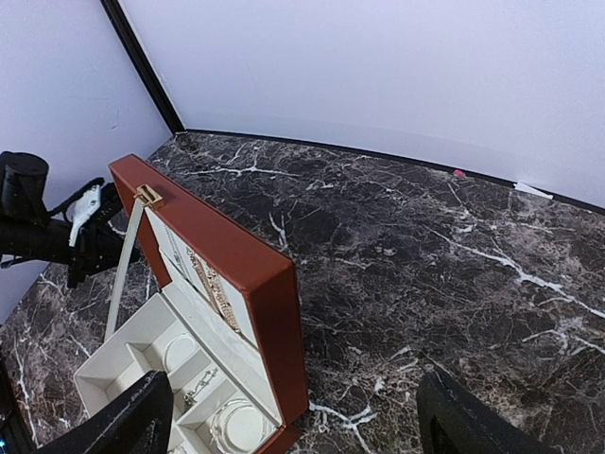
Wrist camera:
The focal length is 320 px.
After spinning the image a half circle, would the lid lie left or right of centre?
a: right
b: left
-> a: right
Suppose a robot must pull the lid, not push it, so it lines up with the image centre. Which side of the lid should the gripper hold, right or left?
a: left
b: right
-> b: right
